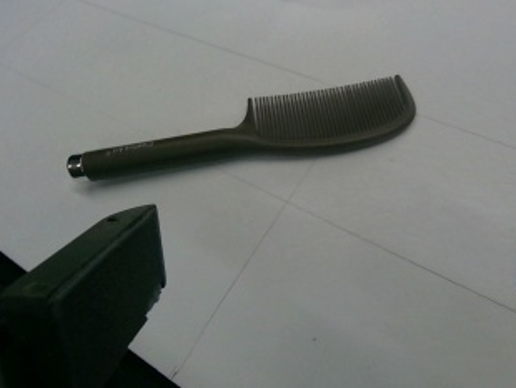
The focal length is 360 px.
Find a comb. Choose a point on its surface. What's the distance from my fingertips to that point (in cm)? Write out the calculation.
Where the fingertips would meet: at (334, 220), depth ≈ 11.2 cm
Comb: at (270, 129), depth ≈ 23.0 cm
Forward = object depth - fingertip depth = 23.0 - 11.2 = 11.8 cm
Right of the fingertips ≈ -3.1 cm
Down from the fingertips ≈ -5.1 cm
Total distance = √(forward² + right² + down²) = √(11.8² + (-3.1)² + (-5.1)²) = 13.2 cm
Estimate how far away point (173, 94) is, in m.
0.265
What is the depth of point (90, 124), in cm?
26.0
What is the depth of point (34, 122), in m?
0.267
